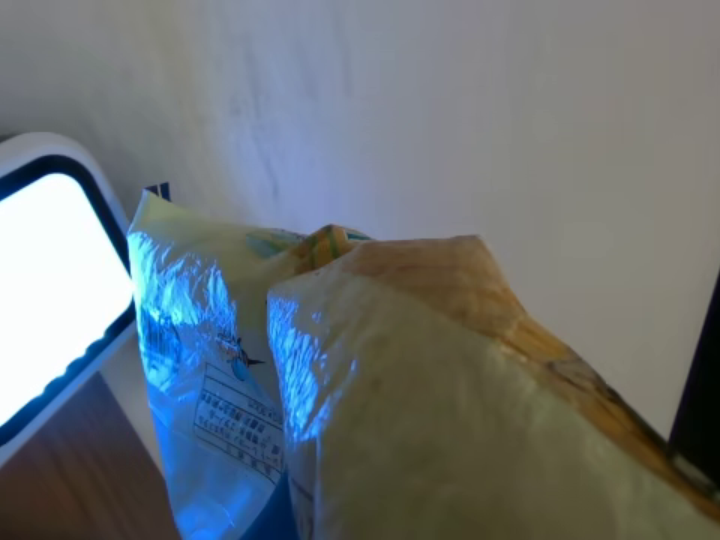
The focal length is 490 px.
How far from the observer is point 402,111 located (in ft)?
0.706

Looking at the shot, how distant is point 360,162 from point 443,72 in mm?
54

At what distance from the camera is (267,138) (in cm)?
22.2

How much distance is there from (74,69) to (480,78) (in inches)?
6.87

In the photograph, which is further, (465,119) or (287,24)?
(465,119)

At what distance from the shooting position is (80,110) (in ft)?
0.702

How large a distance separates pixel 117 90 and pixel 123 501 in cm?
25.9

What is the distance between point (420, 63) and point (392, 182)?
0.055 meters

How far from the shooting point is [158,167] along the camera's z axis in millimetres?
228

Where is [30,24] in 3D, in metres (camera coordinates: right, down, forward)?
(-0.134, -0.100, 0.196)

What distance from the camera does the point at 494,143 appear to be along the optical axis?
0.757 ft

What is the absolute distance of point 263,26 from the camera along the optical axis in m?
0.196

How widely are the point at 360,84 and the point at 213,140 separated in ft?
0.234

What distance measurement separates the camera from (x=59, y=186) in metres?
0.167

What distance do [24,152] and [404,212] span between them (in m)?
0.157

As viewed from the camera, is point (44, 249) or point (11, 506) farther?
point (11, 506)

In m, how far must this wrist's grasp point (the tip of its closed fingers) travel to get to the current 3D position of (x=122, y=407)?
0.283

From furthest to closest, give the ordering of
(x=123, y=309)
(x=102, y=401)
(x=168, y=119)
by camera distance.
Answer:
1. (x=102, y=401)
2. (x=168, y=119)
3. (x=123, y=309)

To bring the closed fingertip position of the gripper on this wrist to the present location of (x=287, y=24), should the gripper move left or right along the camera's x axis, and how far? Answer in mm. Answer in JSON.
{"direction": "left", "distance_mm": 30}

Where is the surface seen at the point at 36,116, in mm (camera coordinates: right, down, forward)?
(-144, -68, 215)

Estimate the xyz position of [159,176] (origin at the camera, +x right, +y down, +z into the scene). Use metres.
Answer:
(-0.095, -0.045, 0.231)

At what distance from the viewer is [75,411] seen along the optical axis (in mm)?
281

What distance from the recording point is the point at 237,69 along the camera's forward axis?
0.205 metres

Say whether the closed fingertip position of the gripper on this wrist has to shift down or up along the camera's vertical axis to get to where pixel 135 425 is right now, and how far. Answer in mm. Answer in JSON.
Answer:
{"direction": "down", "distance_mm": 72}

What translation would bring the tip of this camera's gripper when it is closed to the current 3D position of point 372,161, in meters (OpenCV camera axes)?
(0.006, -0.085, 0.133)

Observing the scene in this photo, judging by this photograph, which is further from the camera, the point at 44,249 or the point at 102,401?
the point at 102,401

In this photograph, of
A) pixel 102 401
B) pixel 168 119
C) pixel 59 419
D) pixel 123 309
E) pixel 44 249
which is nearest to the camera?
pixel 44 249
